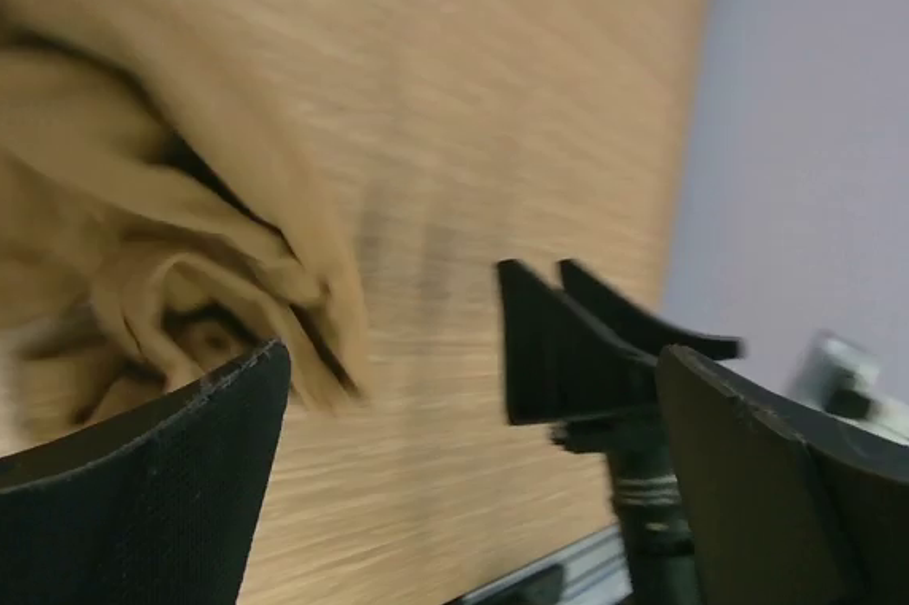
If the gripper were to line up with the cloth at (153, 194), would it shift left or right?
left
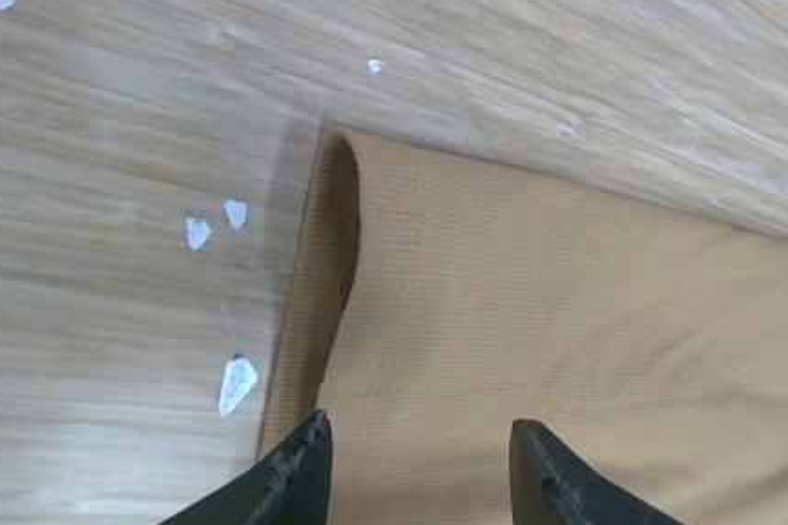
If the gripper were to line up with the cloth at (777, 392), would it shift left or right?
right
